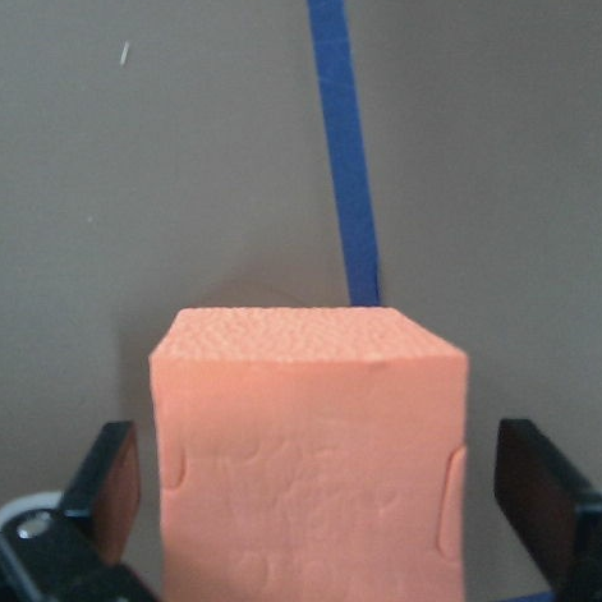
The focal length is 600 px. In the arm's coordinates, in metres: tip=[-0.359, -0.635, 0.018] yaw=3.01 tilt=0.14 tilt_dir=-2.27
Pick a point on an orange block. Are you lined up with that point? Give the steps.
Orange block: pixel (311, 422)
Where the gripper would land: (315, 438)
Gap right in the image ≈ -0.007 m
Gap up in the image ≈ 0.020 m
Image right, in the arm's axes = (cos(yaw), sin(yaw)) = (cos(3.01), sin(3.01)) = (-0.991, 0.131)
Image up, in the arm's axes = (-sin(yaw), cos(yaw)) = (-0.131, -0.991)
Move = gap right × image right + gap up × image up = -0.007 × (-0.991, 0.131) + 0.020 × (-0.131, -0.991) = (0.004, -0.021) m
New position = tip + move = (-0.359, -0.635) + (0.004, -0.021) = (-0.355, -0.656) m
Distance to move = √(0.004² + (-0.021)²) = 0.021 m
Lined up (within 0.02 m)? 0.021 ≥ 0.02, so no
